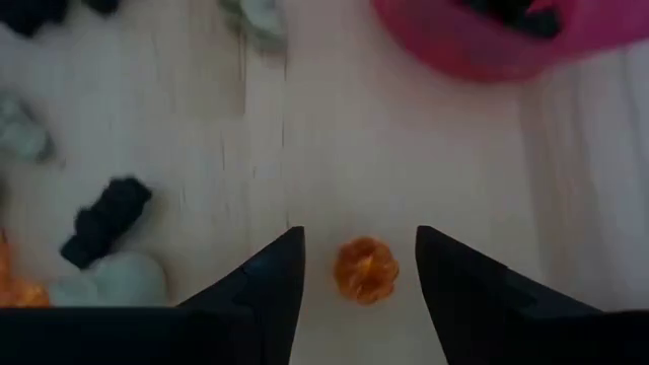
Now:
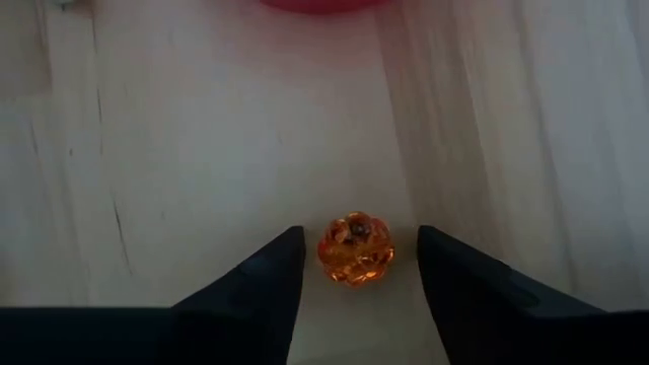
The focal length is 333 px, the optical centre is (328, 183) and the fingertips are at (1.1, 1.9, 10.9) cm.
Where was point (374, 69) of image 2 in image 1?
[512, 131]
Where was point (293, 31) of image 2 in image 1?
[446, 91]
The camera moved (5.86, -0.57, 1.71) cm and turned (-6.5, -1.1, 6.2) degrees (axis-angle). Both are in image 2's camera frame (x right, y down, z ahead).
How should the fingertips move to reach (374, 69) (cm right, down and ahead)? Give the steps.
In image 1: (512, 131)
Lens distortion: small
Corrected for the turn = (512, 131) rotated by (6.5, 1.1, -6.2) degrees = (517, 70)
Parallax in x = 517 − 374 = 143 px
Pixels from centre = 517 − 328 = 189 px
Depth = (focal length × move right − pixels from centre × move ahead) / parallax = (333 × 5.86 − 189 × 1.71) / 143 = (1951.38 − 323.19) / 143 = 1628.19 / 143 = 11.4 cm
Right of the camera = (x − centre x) × depth / focal length = (374 − 328) × 11.4 / 333 = 1.6 cm
Down from the camera = (y − centre y) × depth / focal length = (69 − 183) × 11.4 / 333 = -3.9 cm
Offset = (right, down, depth) − fingertips = (1.6, -3.9, 11.4) − (1.1, 1.9, 10.9) = (0.5, -5.8, 0.5) cm
Would the fingertips close on that exact spot? no
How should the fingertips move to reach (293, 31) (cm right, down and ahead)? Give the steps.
In image 1: (446, 91)
Lens distortion: small
Corrected for the turn = (446, 91) rotated by (6.5, 1.1, -6.2) degrees = (445, 35)
Parallax in x = 445 − 293 = 152 px
Pixels from centre = 445 − 328 = 117 px
Depth = (focal length × move right − pixels from centre × move ahead) / parallax = (333 × 5.86 − 117 × 1.71) / 152 = (1951.38 − 200.07) / 152 = 1751.31 / 152 = 11.5 cm
Right of the camera = (x − centre x) × depth / focal length = (293 − 328) × 11.5 / 333 = -1.2 cm
Down from the camera = (y − centre y) × depth / focal length = (31 − 183) × 11.5 / 333 = -5.2 cm
Offset = (right, down, depth) − fingertips = (-1.2, -5.2, 11.5) − (1.1, 1.9, 10.9) = (-2.3, -7.1, 0.6) cm
Would the fingertips close on that exact spot? no
